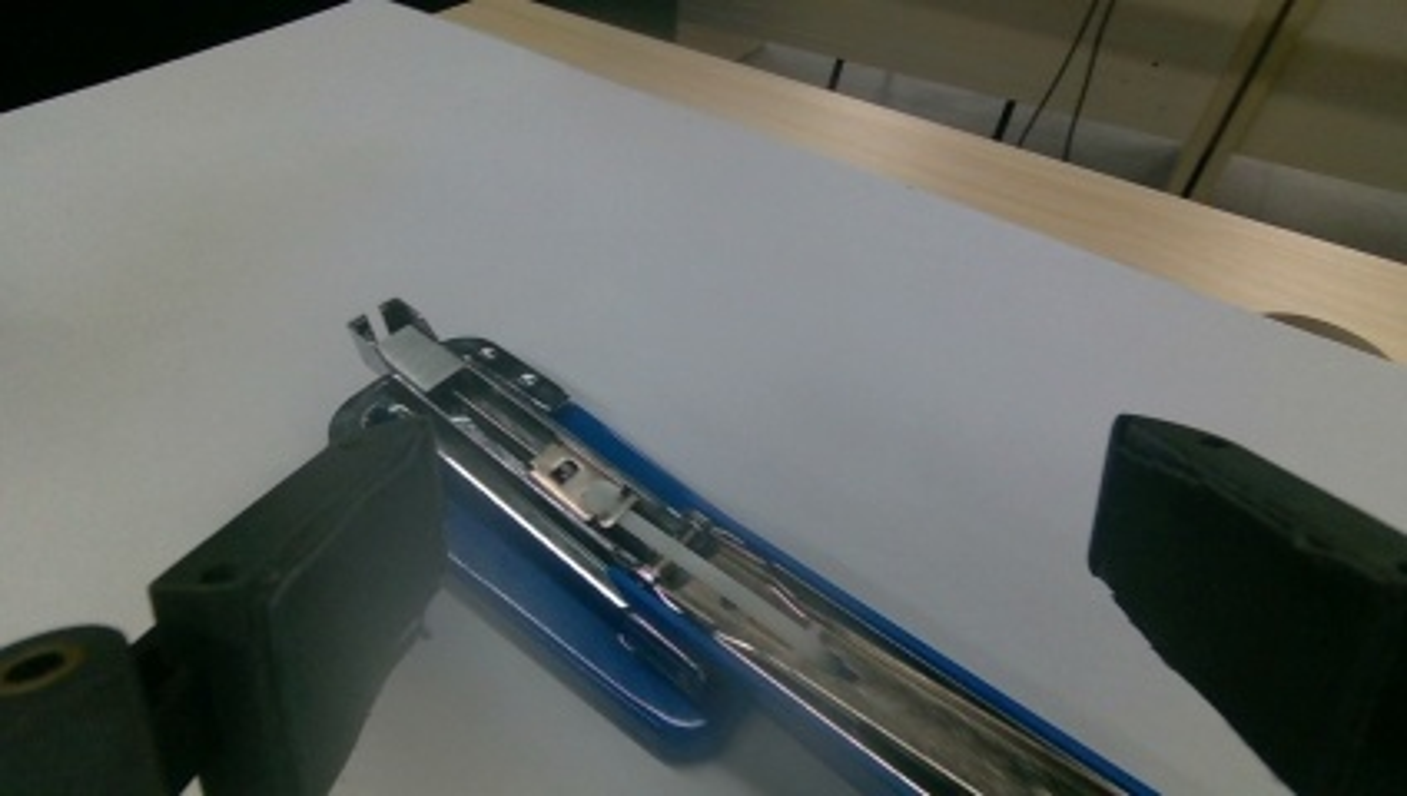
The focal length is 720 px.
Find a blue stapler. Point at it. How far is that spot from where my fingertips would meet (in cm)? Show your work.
Where the fingertips would meet: at (759, 439), depth ~ 11.2 cm
Blue stapler: at (675, 618), depth ~ 13.7 cm
Ahead = object depth - fingertip depth = 13.7 - 11.2 = 2.5 cm
Right of the fingertips ~ -1.4 cm
Down from the fingertips ~ 3.6 cm
Total distance = sqrt(ahead**2 + right**2 + down**2) = sqrt(2.5**2 + (-1.4)**2 + 3.6**2) = 4.6 cm
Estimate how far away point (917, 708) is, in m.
0.118
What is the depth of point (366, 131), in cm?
33.9
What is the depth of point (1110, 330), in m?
0.232
